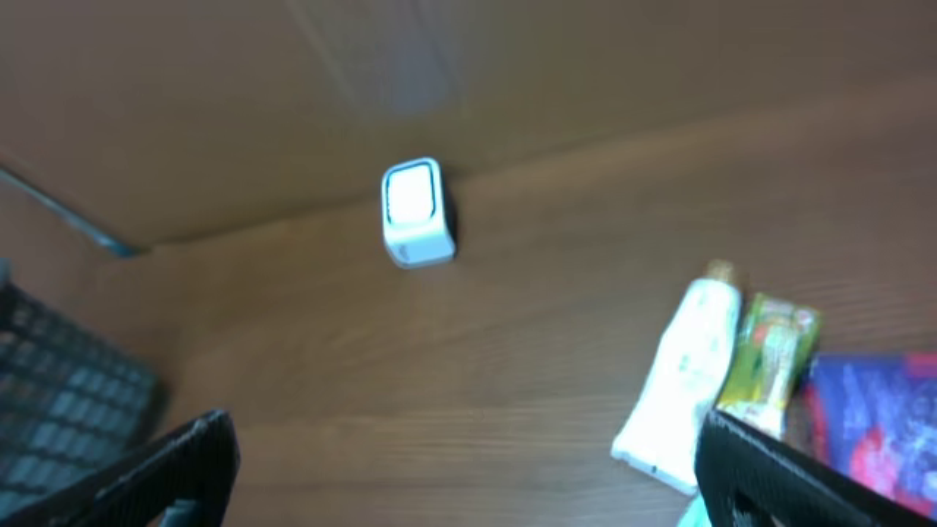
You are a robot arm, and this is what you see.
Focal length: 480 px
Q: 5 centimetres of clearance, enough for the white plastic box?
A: No
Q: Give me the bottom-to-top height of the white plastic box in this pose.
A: 8.9 centimetres
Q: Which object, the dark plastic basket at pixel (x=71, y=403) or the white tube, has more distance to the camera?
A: The dark plastic basket
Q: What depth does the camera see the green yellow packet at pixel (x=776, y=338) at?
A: 41.2 centimetres
